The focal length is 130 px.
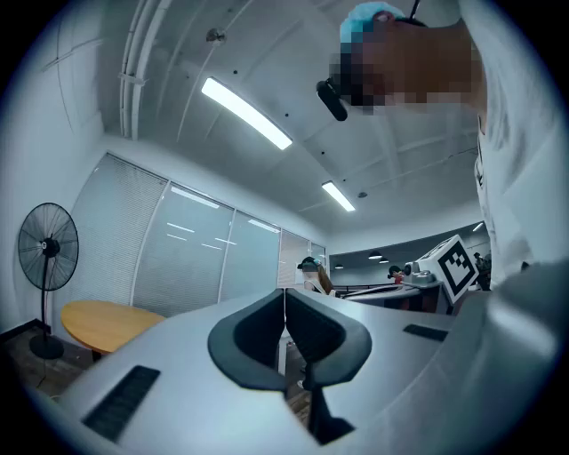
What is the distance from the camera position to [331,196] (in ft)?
12.072

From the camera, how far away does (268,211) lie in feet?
9.022

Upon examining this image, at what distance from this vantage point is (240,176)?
2414 mm

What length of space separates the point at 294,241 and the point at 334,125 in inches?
100.52

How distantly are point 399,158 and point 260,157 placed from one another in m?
3.231

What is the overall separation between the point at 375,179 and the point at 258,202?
3.030 m

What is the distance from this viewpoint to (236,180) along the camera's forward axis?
7.605ft

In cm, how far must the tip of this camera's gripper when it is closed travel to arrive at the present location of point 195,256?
190.8

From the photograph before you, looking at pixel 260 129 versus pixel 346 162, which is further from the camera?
pixel 346 162

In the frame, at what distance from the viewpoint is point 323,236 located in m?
4.252

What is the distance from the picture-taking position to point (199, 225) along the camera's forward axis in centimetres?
169.1

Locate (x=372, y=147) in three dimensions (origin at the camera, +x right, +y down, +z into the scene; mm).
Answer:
(1862, -1647, 2301)

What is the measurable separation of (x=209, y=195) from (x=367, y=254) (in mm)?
6125

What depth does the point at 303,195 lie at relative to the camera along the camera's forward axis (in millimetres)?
3719

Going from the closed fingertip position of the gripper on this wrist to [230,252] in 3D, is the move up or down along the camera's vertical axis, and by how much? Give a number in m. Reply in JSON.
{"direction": "down", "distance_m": 0.362}

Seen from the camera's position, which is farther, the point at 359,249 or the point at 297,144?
the point at 359,249

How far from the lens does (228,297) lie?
5.715 ft

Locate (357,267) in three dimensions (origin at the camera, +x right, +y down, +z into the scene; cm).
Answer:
(378.1, 219.2, 628.0)

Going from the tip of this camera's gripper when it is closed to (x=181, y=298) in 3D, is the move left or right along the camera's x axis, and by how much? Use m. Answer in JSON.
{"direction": "left", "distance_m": 1.280}

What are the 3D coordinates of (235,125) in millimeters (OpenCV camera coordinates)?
(-886, -1793, 1994)

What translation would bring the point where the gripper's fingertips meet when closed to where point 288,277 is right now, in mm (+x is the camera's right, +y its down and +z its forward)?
(70, 1031, 2572)

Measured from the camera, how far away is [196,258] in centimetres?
156.3

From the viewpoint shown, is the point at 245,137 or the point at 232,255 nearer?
the point at 232,255

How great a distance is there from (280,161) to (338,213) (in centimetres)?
266.1

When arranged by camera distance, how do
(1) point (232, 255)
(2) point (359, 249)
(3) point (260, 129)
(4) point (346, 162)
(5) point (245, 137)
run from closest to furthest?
(3) point (260, 129), (1) point (232, 255), (5) point (245, 137), (4) point (346, 162), (2) point (359, 249)

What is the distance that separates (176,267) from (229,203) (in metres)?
1.236

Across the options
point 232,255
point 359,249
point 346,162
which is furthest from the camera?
point 359,249
